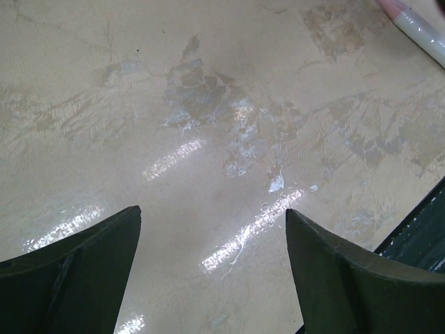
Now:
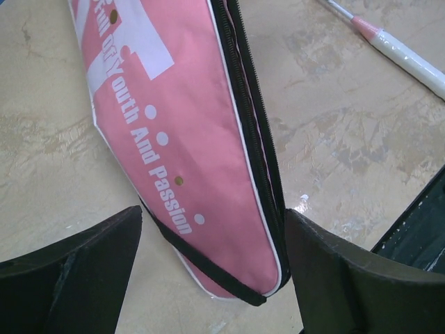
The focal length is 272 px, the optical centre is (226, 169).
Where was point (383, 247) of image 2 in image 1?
[391, 243]
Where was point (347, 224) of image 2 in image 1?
[356, 218]
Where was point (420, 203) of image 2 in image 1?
[433, 199]
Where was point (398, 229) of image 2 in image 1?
[408, 225]
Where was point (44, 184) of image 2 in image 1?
[36, 164]
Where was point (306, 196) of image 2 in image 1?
[315, 187]
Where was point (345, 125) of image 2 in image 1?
[360, 113]
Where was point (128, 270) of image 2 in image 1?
on the gripper
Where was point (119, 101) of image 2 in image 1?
moved
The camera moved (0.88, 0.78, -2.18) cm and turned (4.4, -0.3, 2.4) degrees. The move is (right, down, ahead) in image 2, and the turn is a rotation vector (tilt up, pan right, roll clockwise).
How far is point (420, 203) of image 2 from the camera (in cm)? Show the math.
Match in image 1: (433, 199)
Lens distortion: small
With the camera's turn undone = (433, 199) rotated by (-4.4, 0.3, -2.4) degrees = (439, 212)
Parallax in x = 439 − 420 = 19 px
Pixels from centre = 439 − 226 = 213 px
Depth = (focal length × move right − pixels from centre × move ahead) / parallax = (272 × 0.88 − 213 × (-2.18)) / 19 = (239.36 − (-464.34)) / 19 = 703.7 / 19 = 37.0 cm
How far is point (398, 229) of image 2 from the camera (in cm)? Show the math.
Match in image 1: (408, 225)
Lens distortion: small
With the camera's turn undone = (408, 225) rotated by (-4.4, 0.3, -2.4) degrees = (416, 239)
Parallax in x = 416 − 398 = 18 px
Pixels from centre = 416 − 226 = 190 px
Depth = (focal length × move right − pixels from centre × move ahead) / parallax = (272 × 0.88 − 190 × (-2.18)) / 18 = (239.36 − (-414.2)) / 18 = 653.56 / 18 = 36.3 cm
